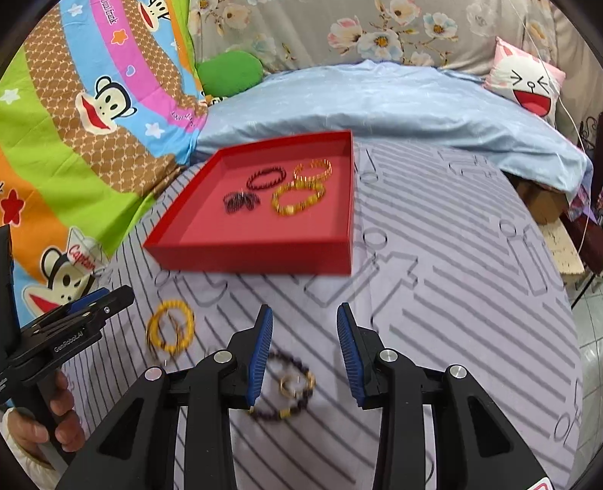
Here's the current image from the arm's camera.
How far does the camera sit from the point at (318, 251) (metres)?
around 0.194 metres
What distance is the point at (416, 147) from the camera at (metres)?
around 0.360 metres
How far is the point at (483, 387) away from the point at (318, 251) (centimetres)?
around 18.2 centimetres
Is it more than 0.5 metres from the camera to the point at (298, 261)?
no
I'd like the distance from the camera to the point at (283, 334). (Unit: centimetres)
around 19.2 centimetres
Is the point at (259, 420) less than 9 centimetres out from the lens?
no
